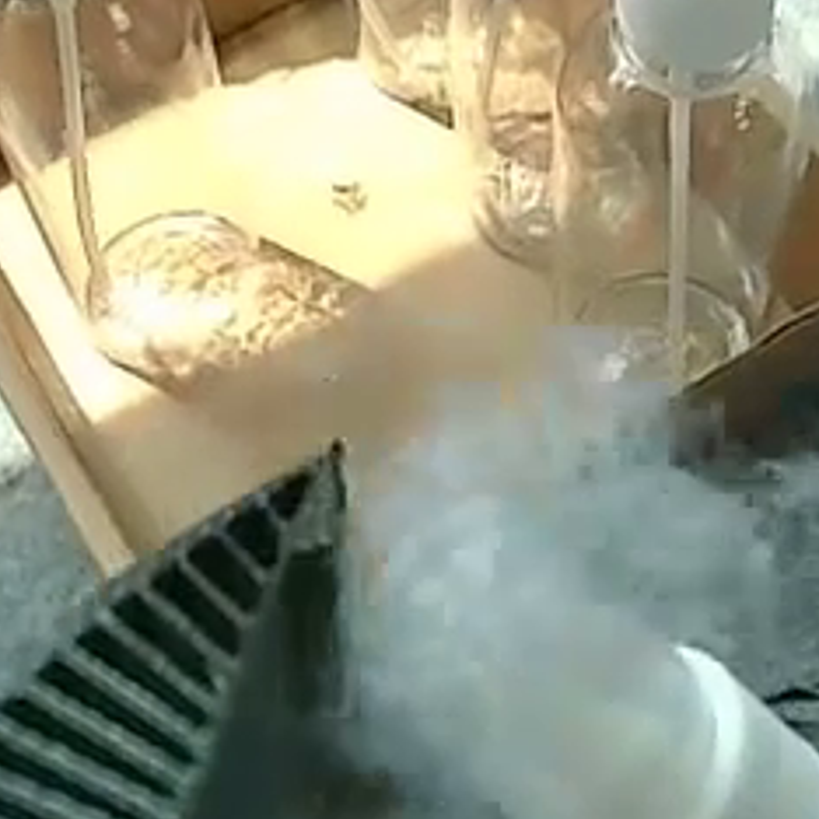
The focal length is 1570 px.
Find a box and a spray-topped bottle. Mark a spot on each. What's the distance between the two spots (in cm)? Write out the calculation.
Box: at (369, 197), depth ≈ 34.3 cm
Spray-topped bottle: at (680, 127), depth ≈ 24.2 cm
Offset across the image ≈ 4.9 cm
Depth offset = 34.3 − 24.2 = 10.1 cm
Straight-line distance = √(offset across the image² + depth offset²) = √(4.9² + 10.1²) = 11.2 cm
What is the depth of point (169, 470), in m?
0.31
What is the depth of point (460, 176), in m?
0.34
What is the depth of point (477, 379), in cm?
31.7
